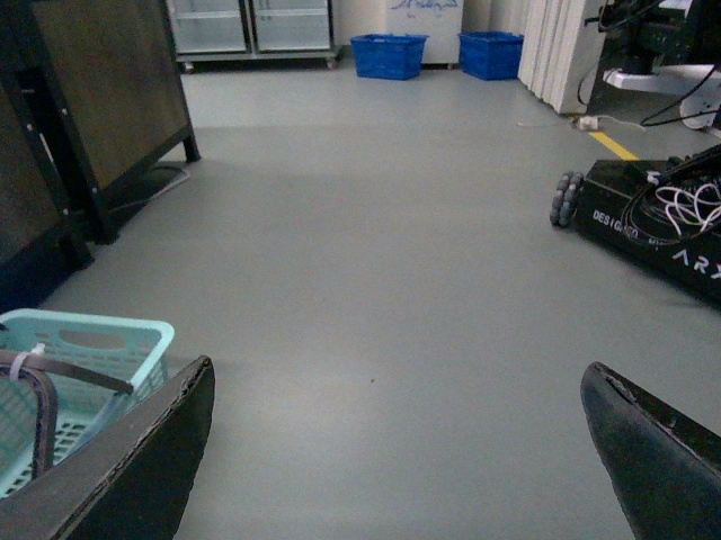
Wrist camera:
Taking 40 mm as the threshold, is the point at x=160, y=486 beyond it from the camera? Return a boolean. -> True
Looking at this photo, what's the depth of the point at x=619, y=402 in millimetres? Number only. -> 86
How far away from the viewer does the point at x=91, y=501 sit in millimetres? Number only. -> 61
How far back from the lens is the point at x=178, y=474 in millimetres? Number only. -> 82
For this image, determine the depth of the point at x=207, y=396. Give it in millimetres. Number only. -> 94
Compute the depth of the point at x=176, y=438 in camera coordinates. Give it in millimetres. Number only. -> 81
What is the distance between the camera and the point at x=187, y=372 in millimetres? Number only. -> 88
